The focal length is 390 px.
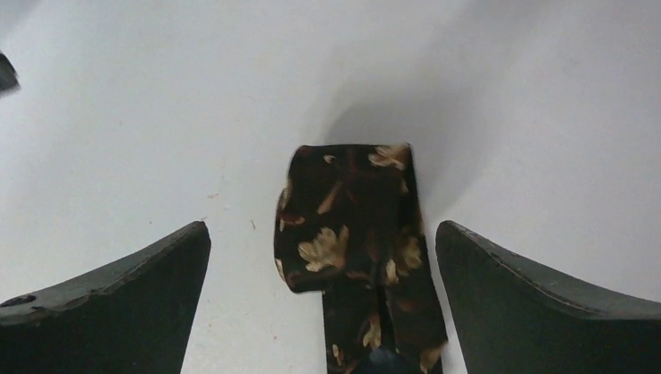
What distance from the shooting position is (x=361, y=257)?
19.7cm

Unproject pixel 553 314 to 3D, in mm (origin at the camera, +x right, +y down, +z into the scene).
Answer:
(42, 24, 73)

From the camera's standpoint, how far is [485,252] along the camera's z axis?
10.4 cm

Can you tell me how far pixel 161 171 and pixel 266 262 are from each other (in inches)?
4.02

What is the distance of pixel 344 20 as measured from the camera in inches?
10.10

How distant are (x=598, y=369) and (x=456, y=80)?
0.218 meters

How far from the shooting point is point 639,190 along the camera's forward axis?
0.808 ft

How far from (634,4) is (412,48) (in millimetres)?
136

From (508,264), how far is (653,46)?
0.773 feet

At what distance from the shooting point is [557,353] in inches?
2.84

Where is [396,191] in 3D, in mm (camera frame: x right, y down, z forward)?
(33, 2, 197)

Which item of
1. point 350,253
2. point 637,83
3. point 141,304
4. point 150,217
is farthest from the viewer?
point 150,217

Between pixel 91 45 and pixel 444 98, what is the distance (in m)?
0.257

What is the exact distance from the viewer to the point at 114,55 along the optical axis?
0.905 feet

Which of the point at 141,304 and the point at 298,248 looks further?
the point at 298,248

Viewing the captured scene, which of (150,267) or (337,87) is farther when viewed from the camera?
(337,87)

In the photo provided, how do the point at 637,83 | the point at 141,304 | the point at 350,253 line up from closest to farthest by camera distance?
the point at 141,304 < the point at 350,253 < the point at 637,83

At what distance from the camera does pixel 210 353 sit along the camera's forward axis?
0.288m

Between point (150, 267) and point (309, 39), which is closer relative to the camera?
point (150, 267)

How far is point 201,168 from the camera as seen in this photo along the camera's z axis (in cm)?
27.6

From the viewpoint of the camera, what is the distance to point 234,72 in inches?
10.53

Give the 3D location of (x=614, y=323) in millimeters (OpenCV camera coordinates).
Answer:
(42, 20, 58)

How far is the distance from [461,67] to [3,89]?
0.806 ft
